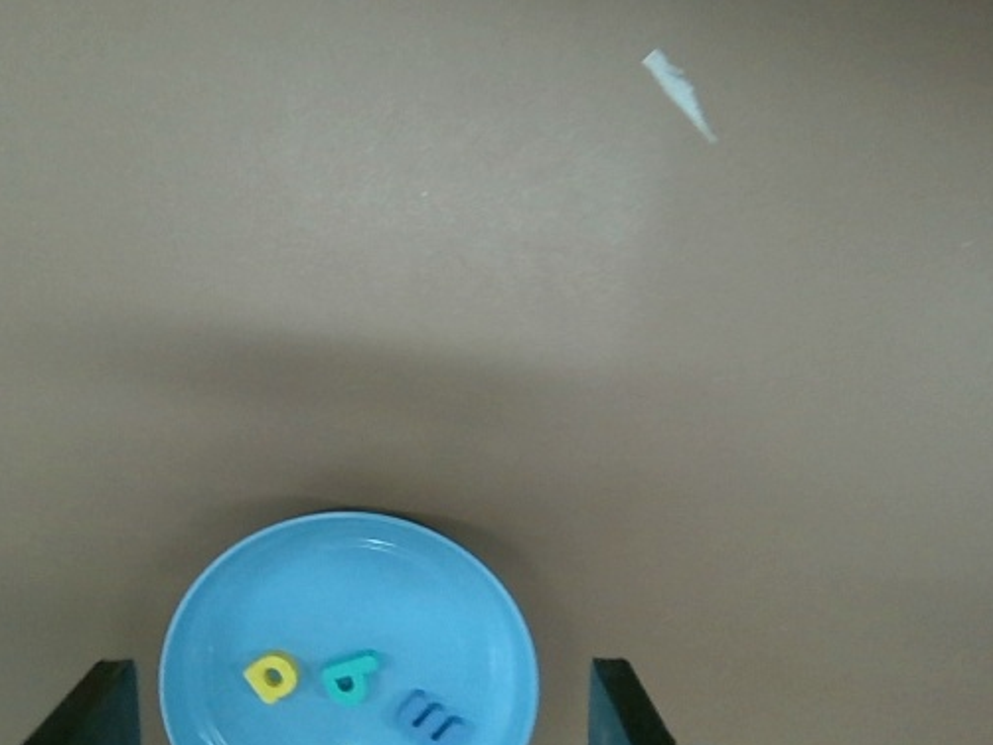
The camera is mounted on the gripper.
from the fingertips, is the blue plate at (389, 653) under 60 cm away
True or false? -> true
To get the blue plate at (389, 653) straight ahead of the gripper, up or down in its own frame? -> down
